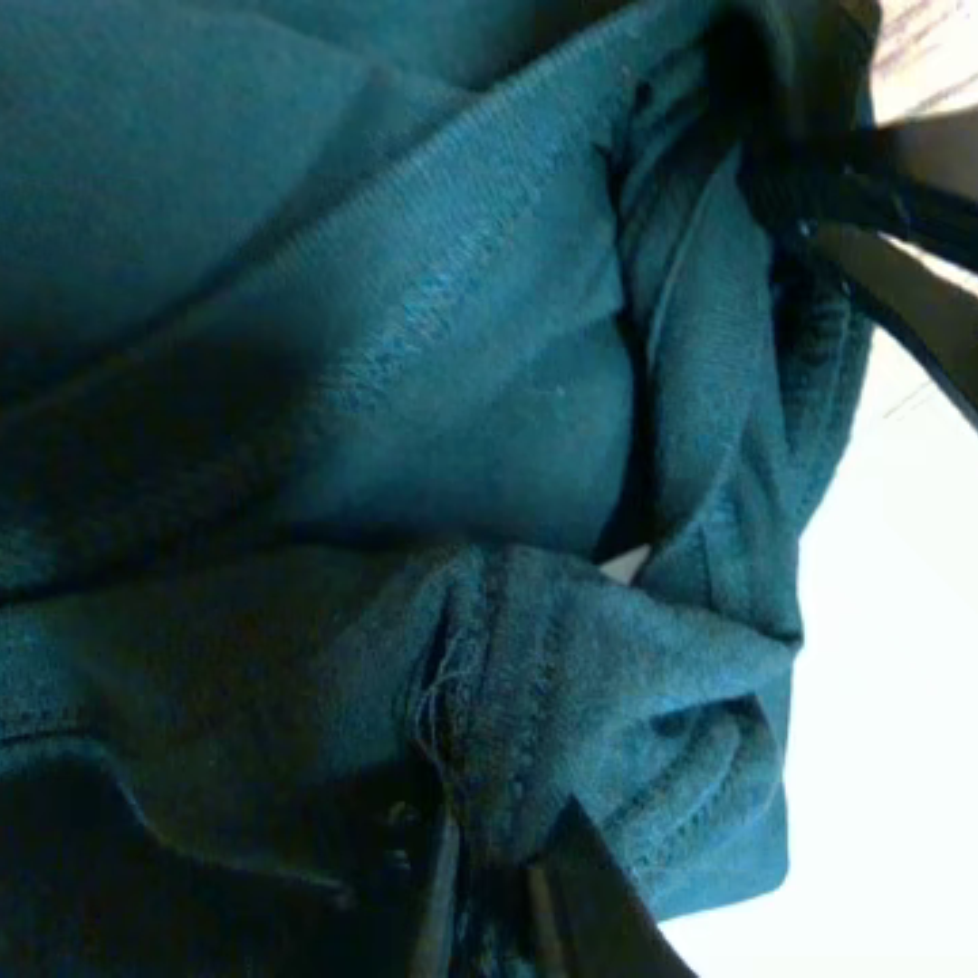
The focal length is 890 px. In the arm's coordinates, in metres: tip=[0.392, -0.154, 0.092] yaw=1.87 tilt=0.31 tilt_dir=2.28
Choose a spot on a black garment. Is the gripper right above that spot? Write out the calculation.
Black garment: pixel (259, 313)
Going straight down, the gripper lands at: (417, 645)
Offset right in the image ≈ -0.018 m
Offset up in the image ≈ 0.043 m
Image right, in the arm's axes = (cos(yaw), sin(yaw)) = (cos(1.87), sin(1.87)) = (-0.295, 0.956)
Image up, in the arm's axes = (-sin(yaw), cos(yaw)) = (-0.956, -0.295)
Move = offset right × image right + offset up × image up = -0.018 × (-0.295, 0.956) + 0.043 × (-0.956, -0.295) = (-0.036, -0.030) m
Goal = tip + move = (0.392, -0.154) + (-0.036, -0.030) = (0.356, -0.184) m
Length of the move = √((-0.036)² + (-0.030)²) = 0.047 m
Lined up (within 0.02 m)? 0.047 ≥ 0.02, so no
